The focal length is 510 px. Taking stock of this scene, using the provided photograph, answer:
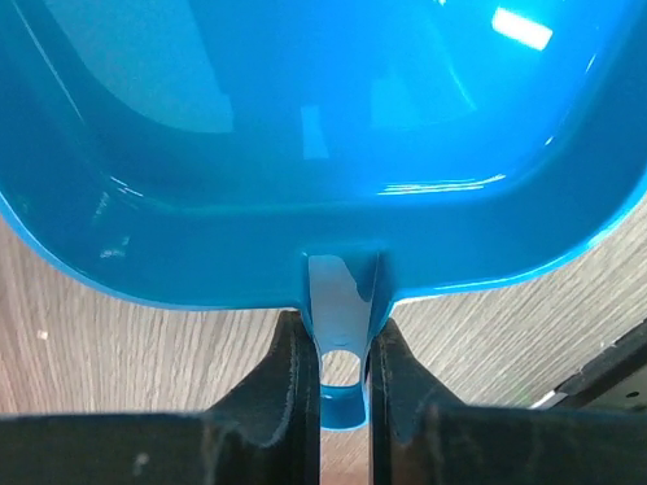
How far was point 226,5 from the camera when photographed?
95 mm

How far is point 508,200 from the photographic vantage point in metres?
0.122

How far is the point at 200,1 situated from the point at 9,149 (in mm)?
42

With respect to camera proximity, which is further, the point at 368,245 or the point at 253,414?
the point at 368,245

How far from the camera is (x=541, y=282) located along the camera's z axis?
0.171 meters

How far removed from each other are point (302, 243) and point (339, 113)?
3.2 cm

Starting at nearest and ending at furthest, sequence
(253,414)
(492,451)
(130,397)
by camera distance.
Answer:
(492,451) → (253,414) → (130,397)

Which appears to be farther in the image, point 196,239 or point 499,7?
point 196,239

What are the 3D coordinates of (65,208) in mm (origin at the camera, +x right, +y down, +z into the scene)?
(-49, -7, 101)

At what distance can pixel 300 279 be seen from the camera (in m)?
0.119

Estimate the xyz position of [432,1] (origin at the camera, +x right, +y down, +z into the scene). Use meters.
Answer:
(0.020, -0.045, 0.095)

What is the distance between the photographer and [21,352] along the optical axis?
18.3 centimetres

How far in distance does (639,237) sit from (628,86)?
0.076 metres

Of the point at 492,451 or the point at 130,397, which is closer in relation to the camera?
the point at 492,451

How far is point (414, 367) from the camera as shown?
9.9cm

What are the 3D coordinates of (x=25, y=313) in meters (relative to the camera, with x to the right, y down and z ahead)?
(-0.095, 0.023, 0.167)

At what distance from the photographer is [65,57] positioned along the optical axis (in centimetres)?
10.0

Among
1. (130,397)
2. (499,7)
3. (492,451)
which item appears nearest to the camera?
(492,451)

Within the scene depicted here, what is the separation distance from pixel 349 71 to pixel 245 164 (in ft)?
0.104

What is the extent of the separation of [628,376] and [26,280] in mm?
245

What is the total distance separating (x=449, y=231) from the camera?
12.0cm

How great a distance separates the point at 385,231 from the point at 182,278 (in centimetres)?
4.8

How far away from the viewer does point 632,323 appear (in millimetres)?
194
